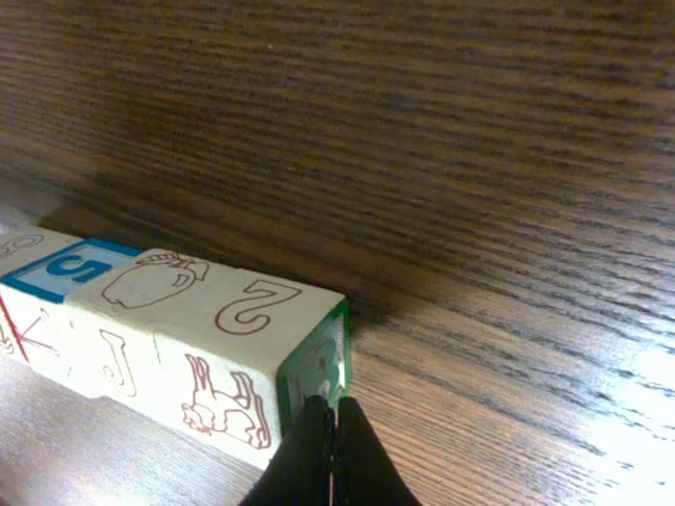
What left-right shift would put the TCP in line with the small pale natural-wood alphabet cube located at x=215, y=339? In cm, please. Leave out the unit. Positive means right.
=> -2.2
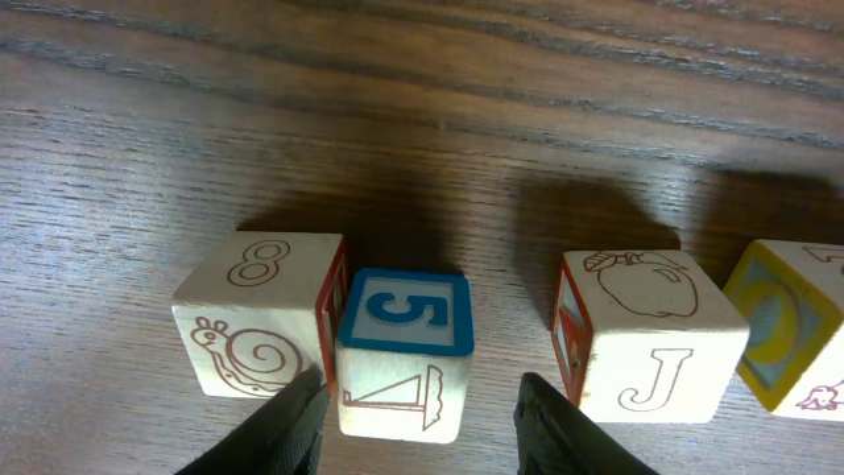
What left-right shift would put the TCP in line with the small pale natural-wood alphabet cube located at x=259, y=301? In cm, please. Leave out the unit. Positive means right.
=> -3.2
